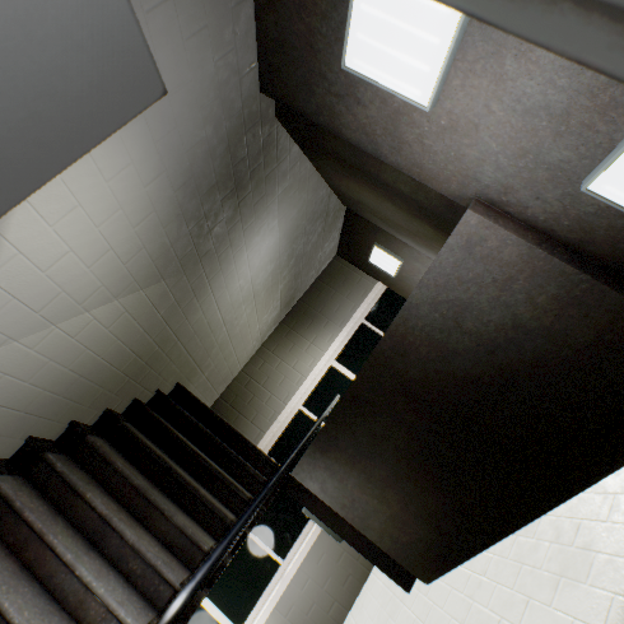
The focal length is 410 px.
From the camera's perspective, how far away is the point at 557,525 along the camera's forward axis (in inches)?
104

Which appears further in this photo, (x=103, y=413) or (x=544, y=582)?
(x=103, y=413)

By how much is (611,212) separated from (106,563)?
10.5ft

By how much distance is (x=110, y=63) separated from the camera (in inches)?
28.0

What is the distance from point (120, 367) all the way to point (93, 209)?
1548mm

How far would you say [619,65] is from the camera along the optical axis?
0.37m

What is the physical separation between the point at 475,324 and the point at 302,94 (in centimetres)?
170

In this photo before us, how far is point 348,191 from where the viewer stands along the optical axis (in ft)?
13.9

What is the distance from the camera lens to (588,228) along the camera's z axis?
1.94 meters

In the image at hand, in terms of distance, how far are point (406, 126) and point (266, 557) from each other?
5.57 meters

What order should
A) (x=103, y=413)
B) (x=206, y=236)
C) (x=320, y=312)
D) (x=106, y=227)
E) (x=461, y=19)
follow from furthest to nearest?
1. (x=320, y=312)
2. (x=103, y=413)
3. (x=206, y=236)
4. (x=106, y=227)
5. (x=461, y=19)

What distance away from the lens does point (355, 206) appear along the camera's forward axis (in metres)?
5.08

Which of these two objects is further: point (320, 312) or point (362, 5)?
point (320, 312)

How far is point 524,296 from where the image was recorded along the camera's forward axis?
7.30 ft

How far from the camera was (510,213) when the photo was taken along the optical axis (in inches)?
83.9

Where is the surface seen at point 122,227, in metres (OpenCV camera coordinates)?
(-1.06, -0.48, 2.24)

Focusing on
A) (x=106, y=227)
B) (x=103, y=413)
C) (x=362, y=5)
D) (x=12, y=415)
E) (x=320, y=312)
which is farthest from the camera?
(x=320, y=312)

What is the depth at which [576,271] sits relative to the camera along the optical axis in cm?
205

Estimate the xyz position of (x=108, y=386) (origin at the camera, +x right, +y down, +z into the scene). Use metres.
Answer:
(-1.58, 0.57, 3.18)

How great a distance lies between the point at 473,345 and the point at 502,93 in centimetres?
140

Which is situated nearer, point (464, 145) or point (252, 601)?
point (464, 145)

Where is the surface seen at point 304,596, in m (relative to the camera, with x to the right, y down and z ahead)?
(-0.09, 3.50, 5.31)

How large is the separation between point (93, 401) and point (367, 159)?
269 centimetres
